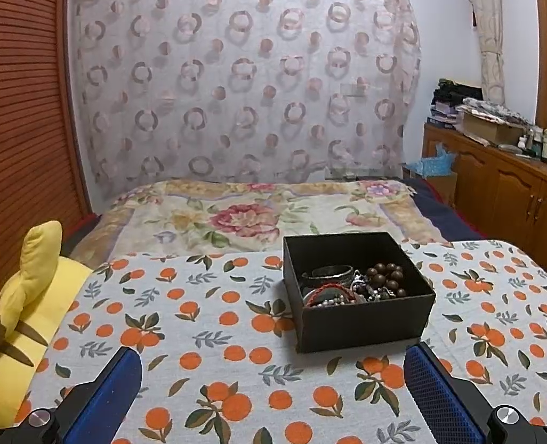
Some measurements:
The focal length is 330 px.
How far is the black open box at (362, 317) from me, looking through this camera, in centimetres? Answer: approximately 27.0 cm
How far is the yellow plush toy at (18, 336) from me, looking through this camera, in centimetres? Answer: approximately 39.1 cm
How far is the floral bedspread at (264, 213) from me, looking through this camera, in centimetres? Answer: approximately 126.6 cm
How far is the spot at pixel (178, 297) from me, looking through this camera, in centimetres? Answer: approximately 36.1 cm
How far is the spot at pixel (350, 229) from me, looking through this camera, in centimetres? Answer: approximately 114.8 cm
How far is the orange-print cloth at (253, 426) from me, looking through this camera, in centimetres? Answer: approximately 21.5 cm
